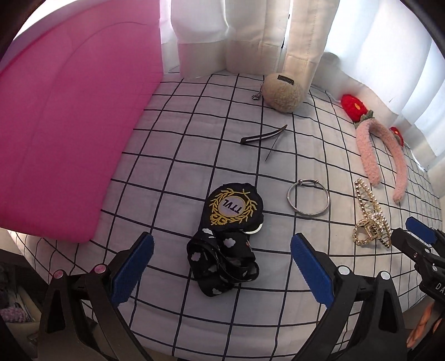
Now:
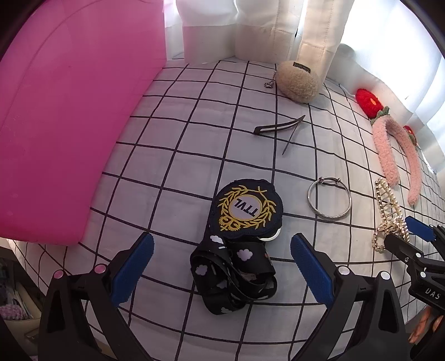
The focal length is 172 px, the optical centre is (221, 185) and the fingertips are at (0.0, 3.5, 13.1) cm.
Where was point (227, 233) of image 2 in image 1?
[216, 227]
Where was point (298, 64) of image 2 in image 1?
[282, 77]
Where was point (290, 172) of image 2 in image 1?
[271, 176]
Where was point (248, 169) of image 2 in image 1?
[235, 174]
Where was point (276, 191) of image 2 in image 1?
[258, 193]
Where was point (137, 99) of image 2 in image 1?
[139, 113]
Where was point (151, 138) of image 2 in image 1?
[152, 148]
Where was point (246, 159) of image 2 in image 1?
[233, 166]
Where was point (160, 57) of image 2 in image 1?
[158, 72]
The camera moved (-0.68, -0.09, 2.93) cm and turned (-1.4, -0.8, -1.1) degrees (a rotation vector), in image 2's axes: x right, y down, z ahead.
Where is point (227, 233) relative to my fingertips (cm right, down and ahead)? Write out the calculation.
In image 1: (216, 227)
Lens distortion: small
With the camera's turn undone = (216, 227) rotated by (1.4, 0.8, 1.1) degrees = (218, 222)
Parallax in y = 222 - 233 = -11 px
Pixels from centre = 222 - 185 = 37 px
Depth = (focal length · move down - pixels from centre · move ahead) / parallax = (172 · (-0.09) - 37 · 2.93) / (-11) = (-15.48 - 108.41) / (-11) = -123.89 / (-11) = 11.3 cm
Right of the camera = (x - centre x) · depth / focal length = (227 - 221) · 11.3 / 172 = 0.4 cm
Down from the camera = (y - centre y) · depth / focal length = (233 - 185) · 11.3 / 172 = 3.2 cm
Offset = (right, down, depth) - fingertips = (0.4, 3.2, 11.3) - (0.0, 3.5, 13.1) = (0.4, -0.3, -1.8) cm
Between the fingers? yes
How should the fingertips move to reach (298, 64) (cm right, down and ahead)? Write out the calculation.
In image 1: (282, 77)
Lens distortion: too large to triangulate
Depth by eye ≈ 16.8 cm
Right of the camera ≈ 10.1 cm
Down from the camera ≈ -15.9 cm
Offset = (right, down, depth) - fingertips = (10.1, -15.9, 16.8) - (0.0, 3.5, 13.1) = (10.1, -19.4, 3.7) cm
Between the fingers? no
